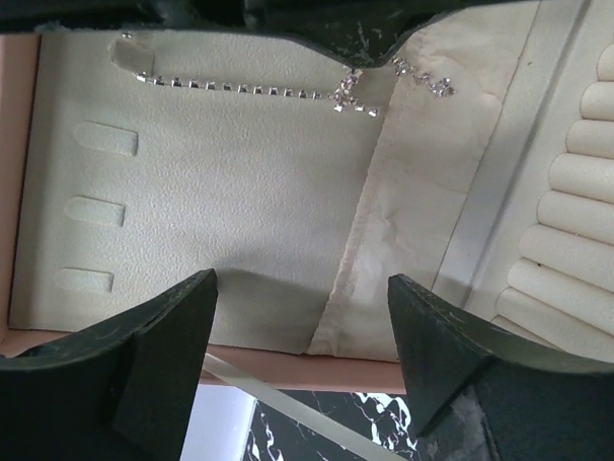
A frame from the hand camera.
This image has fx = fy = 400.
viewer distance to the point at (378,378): 17.4 centimetres
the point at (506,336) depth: 8.7 centimetres
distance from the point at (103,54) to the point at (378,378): 16.1 centimetres
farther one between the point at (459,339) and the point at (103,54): the point at (103,54)
